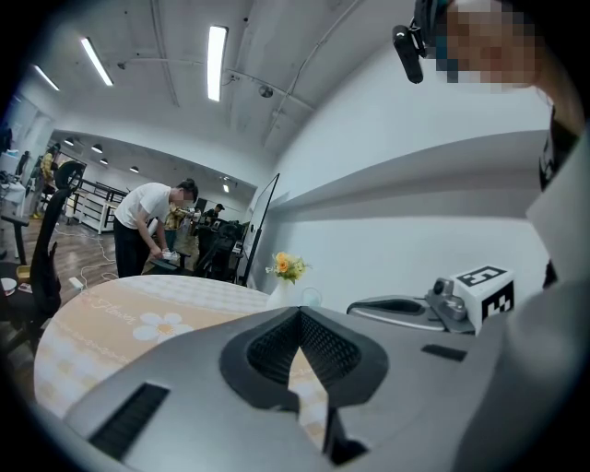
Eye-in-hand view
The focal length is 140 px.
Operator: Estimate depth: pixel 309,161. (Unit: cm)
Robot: 107.9 cm
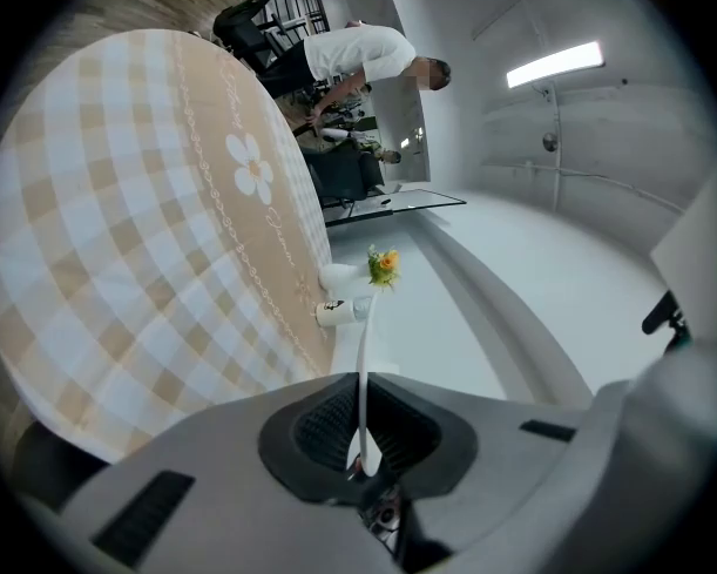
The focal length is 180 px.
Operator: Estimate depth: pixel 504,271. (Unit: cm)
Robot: 64.1 cm
